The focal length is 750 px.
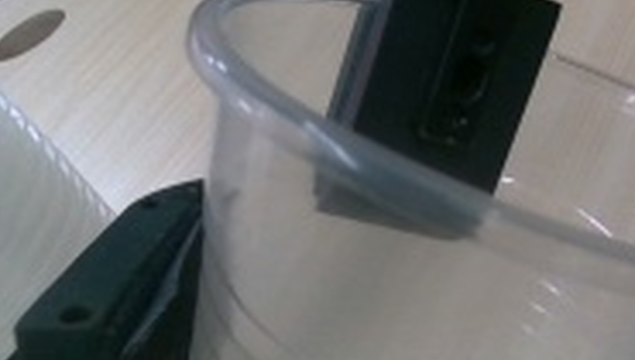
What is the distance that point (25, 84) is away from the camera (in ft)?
1.358

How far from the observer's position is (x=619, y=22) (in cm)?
25.1

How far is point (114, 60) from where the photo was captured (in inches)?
15.35

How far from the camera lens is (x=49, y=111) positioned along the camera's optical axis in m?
0.378

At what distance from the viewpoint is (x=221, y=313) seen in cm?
7.8

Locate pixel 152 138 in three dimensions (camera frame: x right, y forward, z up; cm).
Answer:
(-6.8, 32.1, 1.7)

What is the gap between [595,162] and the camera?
0.442 ft

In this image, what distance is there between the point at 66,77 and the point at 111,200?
12.6 centimetres

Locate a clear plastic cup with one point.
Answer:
(478, 348)

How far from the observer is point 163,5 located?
0.416m

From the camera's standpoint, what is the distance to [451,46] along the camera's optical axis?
0.095 meters

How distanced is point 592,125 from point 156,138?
219 mm

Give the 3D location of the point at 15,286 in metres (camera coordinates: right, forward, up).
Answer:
(-0.062, 0.162, -0.022)

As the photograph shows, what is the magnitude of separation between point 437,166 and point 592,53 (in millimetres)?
167
